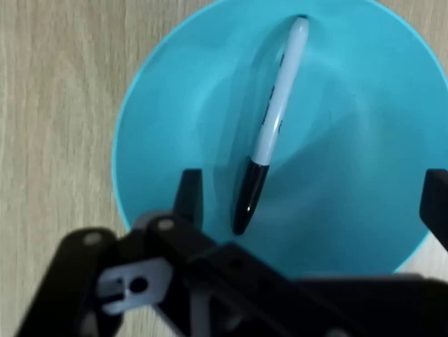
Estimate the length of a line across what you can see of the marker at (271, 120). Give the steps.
Actual size: about 12.6 cm
Edges: (237, 234), (302, 17)
Size in pixels = sqrt((302 - 237)^2 + (234 - 17)^2) = 227 px
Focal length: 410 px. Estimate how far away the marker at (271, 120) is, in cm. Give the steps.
Distance = focal length * actual size / size in pixels = 410 * 12.6 / 227 = 22.8 cm
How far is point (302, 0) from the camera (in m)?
0.196
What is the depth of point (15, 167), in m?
0.245
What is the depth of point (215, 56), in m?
0.220
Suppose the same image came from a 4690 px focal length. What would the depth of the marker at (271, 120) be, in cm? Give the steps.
Distance = focal length * actual size / size in pixels = 4690 * 12.6 / 227 = 260.3 cm
